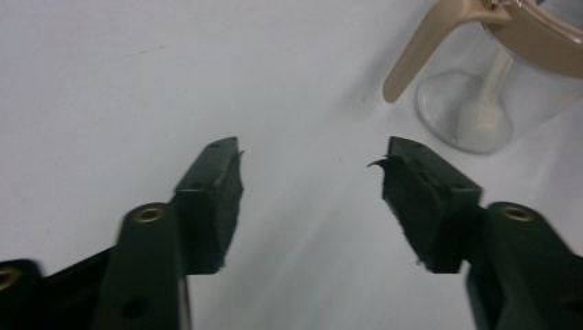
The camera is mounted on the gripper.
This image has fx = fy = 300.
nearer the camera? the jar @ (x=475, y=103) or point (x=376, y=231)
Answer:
point (x=376, y=231)
